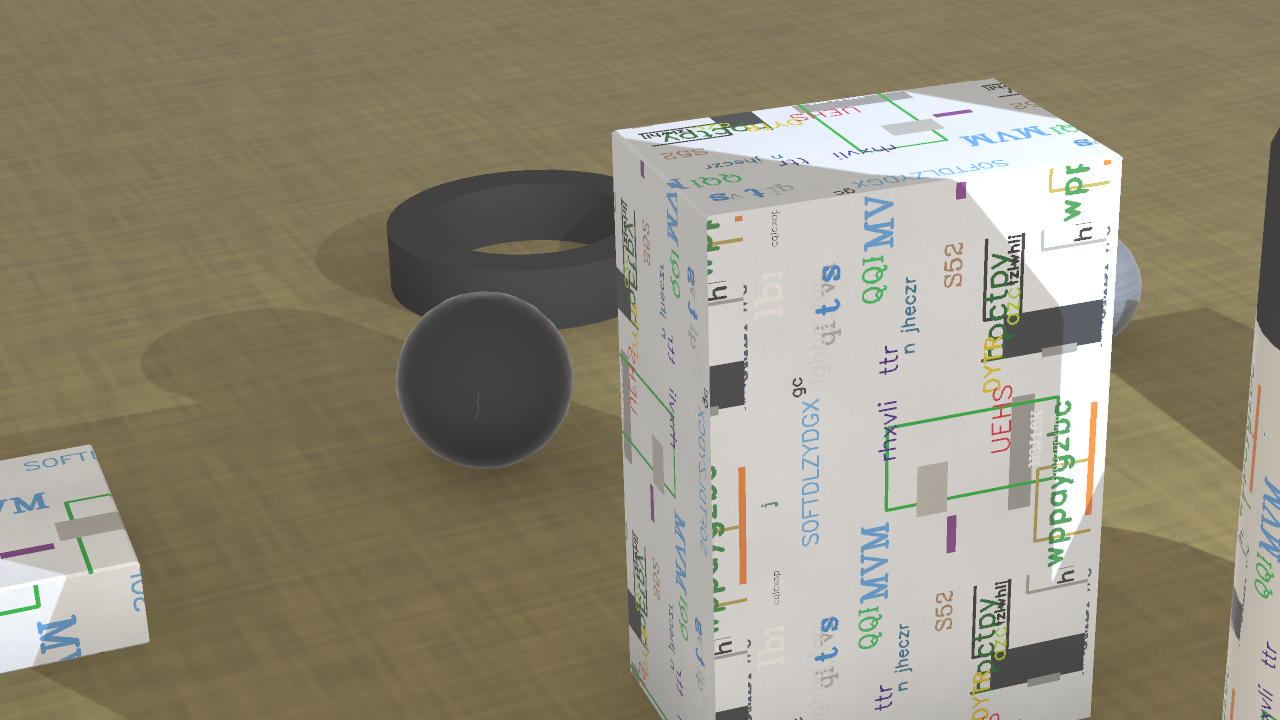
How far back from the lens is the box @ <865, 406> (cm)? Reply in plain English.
56.9 cm from the camera.
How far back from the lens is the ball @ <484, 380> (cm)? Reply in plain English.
74.0 cm from the camera.
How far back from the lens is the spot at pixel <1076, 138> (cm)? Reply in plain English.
57.7 cm from the camera.
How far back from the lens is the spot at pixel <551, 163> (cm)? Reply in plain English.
104.2 cm from the camera.
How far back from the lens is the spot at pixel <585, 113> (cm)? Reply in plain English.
110.3 cm from the camera.
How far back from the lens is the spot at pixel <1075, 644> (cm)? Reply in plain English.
61.9 cm from the camera.
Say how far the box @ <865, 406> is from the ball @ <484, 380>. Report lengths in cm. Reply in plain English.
Straight line: 19.9 cm.
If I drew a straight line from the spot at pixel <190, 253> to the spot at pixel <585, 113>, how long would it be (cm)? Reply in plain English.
Around 22.5 cm, point to point.
